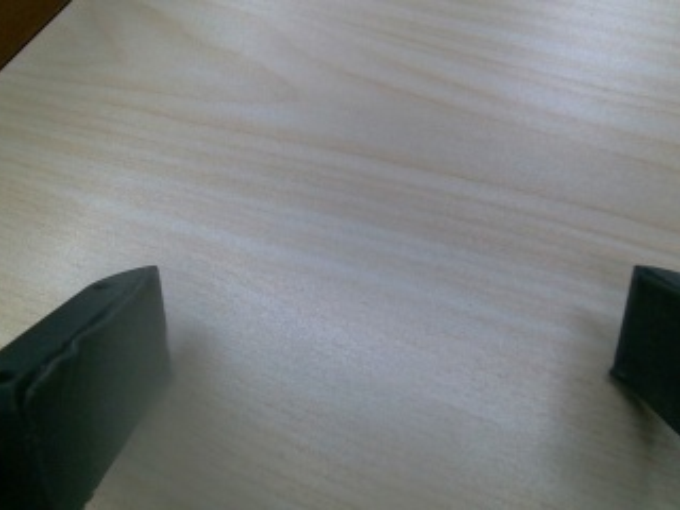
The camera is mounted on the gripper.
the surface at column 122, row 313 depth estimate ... 3 inches
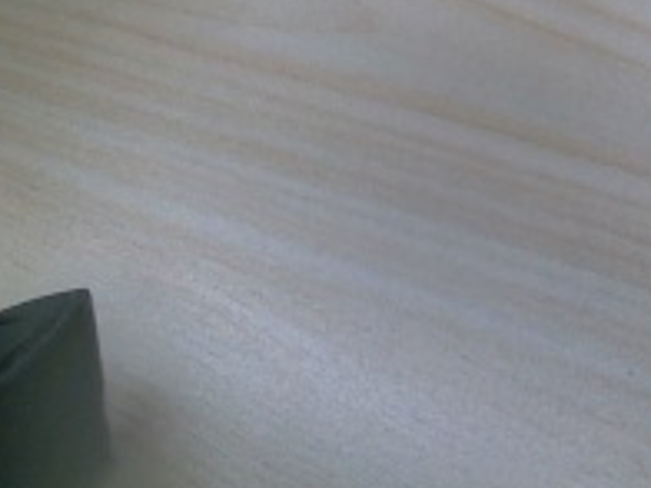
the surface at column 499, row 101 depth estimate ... 5 inches
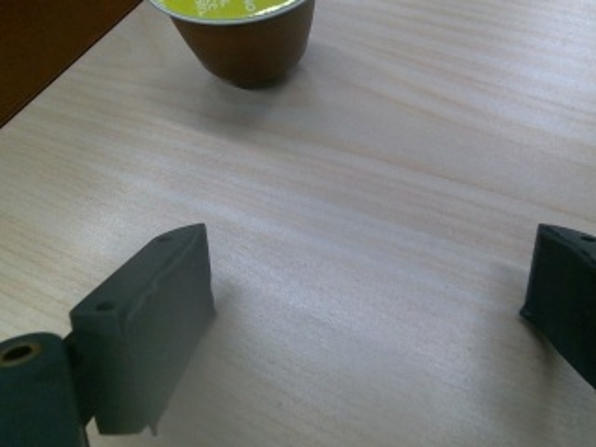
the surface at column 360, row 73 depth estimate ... 6 inches
